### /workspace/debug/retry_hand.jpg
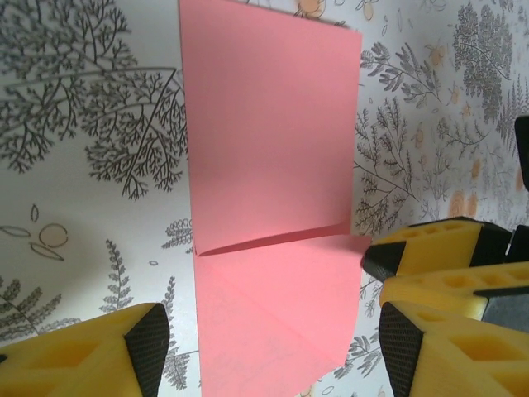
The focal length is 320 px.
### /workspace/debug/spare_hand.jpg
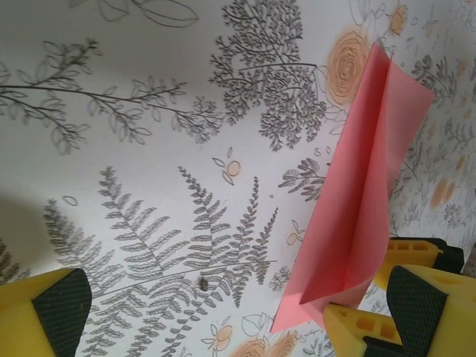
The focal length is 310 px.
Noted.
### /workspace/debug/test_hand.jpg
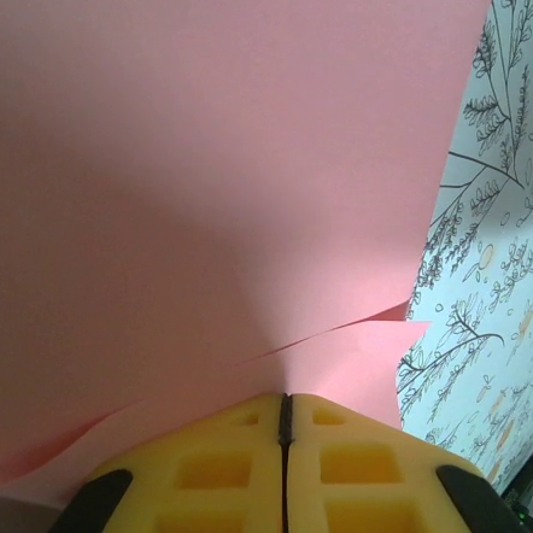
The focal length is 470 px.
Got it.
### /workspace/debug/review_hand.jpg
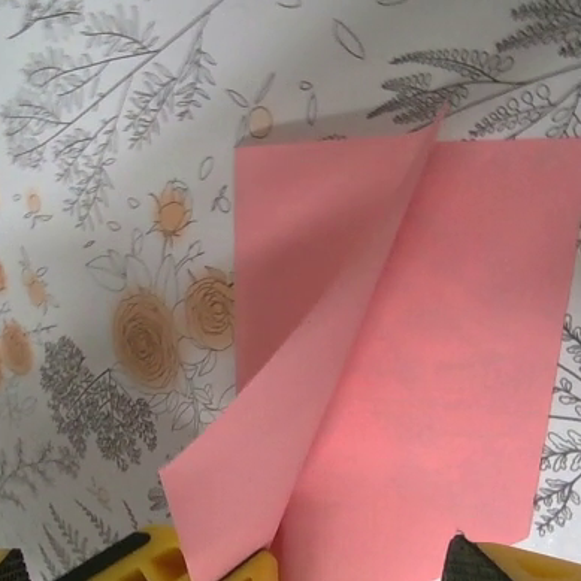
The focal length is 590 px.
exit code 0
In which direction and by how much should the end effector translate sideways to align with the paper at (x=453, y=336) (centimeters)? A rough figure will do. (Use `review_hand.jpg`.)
6 centimeters to the right

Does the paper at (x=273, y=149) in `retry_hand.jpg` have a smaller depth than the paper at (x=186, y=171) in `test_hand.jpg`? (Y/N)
N

